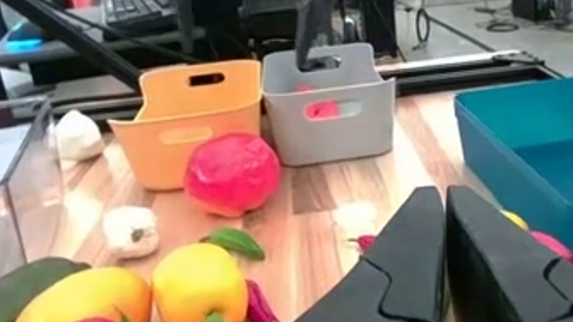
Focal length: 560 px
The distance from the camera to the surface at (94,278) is 33.5 cm.
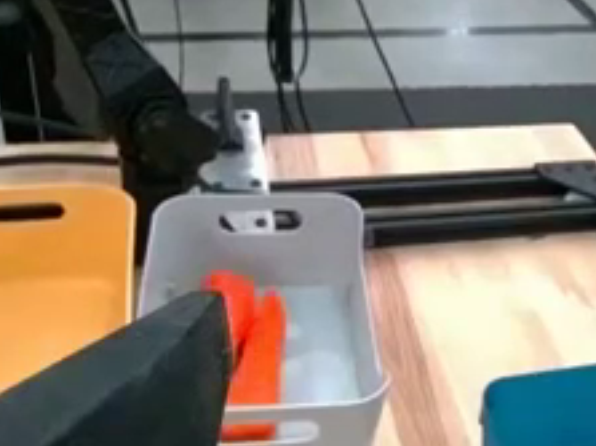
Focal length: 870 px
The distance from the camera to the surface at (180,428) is 9.3 cm.
